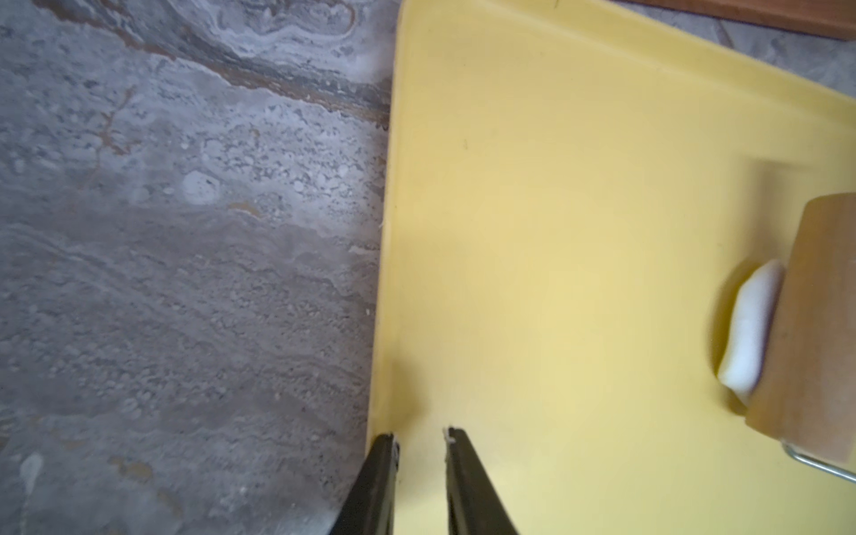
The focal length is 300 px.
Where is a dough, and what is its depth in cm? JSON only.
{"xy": [751, 332], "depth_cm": 13.9}
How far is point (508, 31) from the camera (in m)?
0.12
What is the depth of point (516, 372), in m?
0.12
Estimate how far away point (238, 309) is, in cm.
9.9
